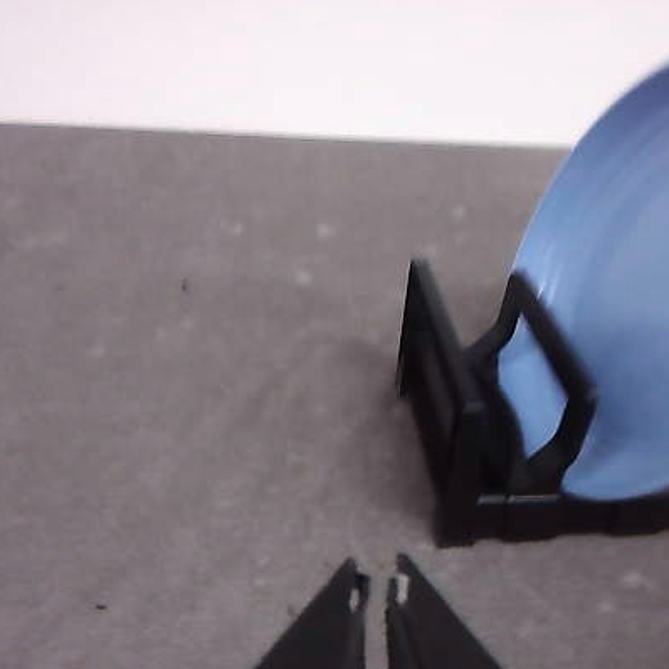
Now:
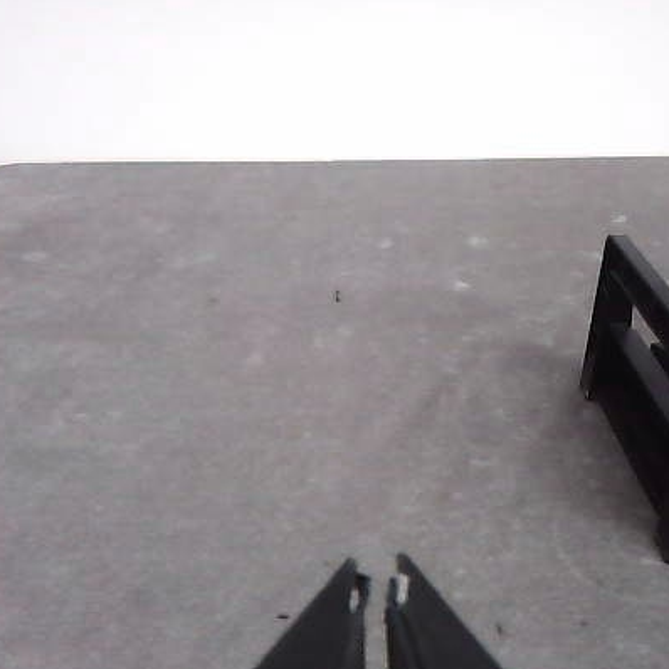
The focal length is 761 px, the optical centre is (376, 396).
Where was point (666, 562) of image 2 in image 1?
[437, 546]
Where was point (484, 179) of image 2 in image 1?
[342, 161]
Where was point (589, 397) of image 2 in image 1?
[400, 395]
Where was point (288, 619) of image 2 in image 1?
[107, 610]
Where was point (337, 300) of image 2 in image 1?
[183, 289]
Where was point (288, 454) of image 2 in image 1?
[120, 451]
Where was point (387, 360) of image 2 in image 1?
[225, 355]
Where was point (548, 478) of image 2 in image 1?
[353, 472]
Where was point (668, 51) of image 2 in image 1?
[515, 45]
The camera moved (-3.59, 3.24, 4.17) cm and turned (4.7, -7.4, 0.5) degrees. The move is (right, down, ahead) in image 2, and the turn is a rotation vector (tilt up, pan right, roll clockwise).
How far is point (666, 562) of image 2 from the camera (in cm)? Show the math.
In image 1: (437, 546)
Lens distortion: small
Without the rotation = (437, 546) rotated by (-4.7, 7.4, -0.5) degrees = (541, 615)
Disparity in x = 541 - 666 = -125 px
Pixels from centre = 541 - 376 = 165 px
Depth = (focal length · move right - pixels from centre · move ahead) / disparity = (761 · (-3.59) - 165 · 4.17) / (-125) = (-2731.99 - 688.05) / (-125) = -3420.04 / (-125) = 27.4 cm
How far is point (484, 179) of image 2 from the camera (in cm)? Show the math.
In image 1: (342, 161)
Lens distortion: small
Without the rotation = (342, 161) rotated by (-4.7, 7.4, -0.5) degrees = (438, 227)
Disparity in y = 227 - 179 = 48 px
Pixels from centre = 227 - 396 = -169 px
Depth = (focal length · move down - pixels from centre · move ahead) / disparity = (761 · 3.24 - (-169) · 4.17) / 48 = (2465.64 - (-704.73)) / 48 = 3170.37 / 48 = 66.0 cm
